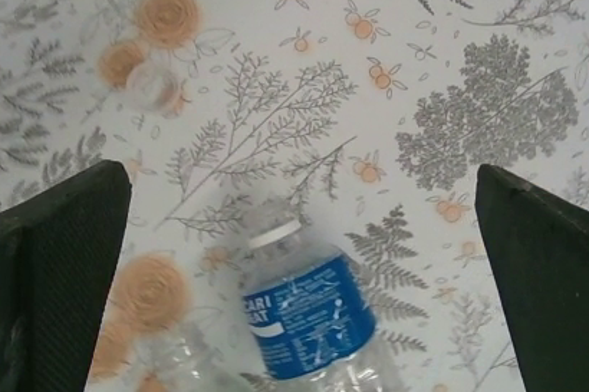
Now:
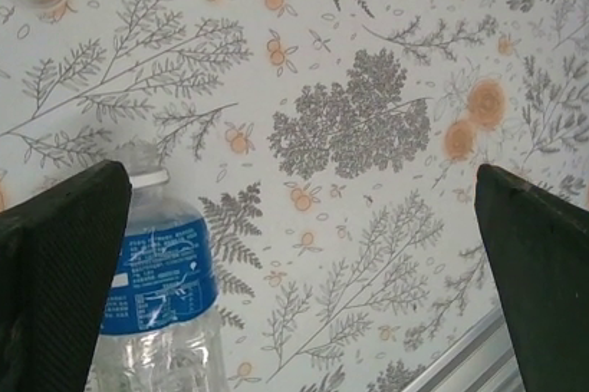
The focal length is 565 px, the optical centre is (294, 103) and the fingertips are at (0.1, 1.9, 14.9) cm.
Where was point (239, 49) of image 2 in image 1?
[343, 86]
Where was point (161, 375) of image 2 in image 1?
out of view
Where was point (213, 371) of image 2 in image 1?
out of view
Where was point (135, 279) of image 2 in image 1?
[288, 325]
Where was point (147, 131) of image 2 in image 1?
[280, 186]
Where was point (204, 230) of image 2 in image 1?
[346, 266]
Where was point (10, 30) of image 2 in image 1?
[145, 134]
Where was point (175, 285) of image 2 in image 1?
[326, 324]
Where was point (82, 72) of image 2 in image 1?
[210, 151]
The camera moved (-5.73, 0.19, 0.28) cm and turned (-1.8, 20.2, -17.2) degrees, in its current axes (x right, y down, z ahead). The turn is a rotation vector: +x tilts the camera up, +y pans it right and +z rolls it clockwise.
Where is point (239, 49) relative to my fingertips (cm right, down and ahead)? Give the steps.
Same point in image 1: (343, 86)
Lens distortion: small
Corrected for the turn = (343, 86) rotated by (1.8, -20.2, 17.2) degrees = (149, 53)
Shift in x = 149 − 239 = -90 px
Pixels from centre = 149 − 294 = -145 px
Depth = (focal length × move right − pixels from centre × move ahead) ÷ shift = (565 × (-5.73) − (-145) × 0.28) ÷ (-90) = (-3237.45 − (-40.6)) ÷ (-90) = -3196.85 ÷ (-90) = 35.5 cm
Right of the camera = (x − centre x) × depth ÷ focal length = (239 − 294) × 35.5 ÷ 565 = -3.5 cm
Down from the camera = (y − centre y) × depth ÷ focal length = (49 − 103) × 35.5 ÷ 565 = -3.4 cm
Offset = (right, down, depth) − fingertips = (-3.5, -3.4, 35.5) − (0.1, 1.9, 14.9) = (-3.6, -5.3, 20.6) cm
Would the fingertips close on that exact spot? no
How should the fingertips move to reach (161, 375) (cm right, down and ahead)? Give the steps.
Same point in image 1: out of view, so can't triangulate
Depth ≈ 28.3 cm
Right of the camera ≈ -6.7 cm
Down from the camera ≈ 13.8 cm
Offset = (right, down, depth) − fingertips = (-6.7, 13.8, 28.3) − (0.1, 1.9, 14.9) = (-6.8, 11.9, 13.4) cm
Would the fingertips close on that exact spot? no
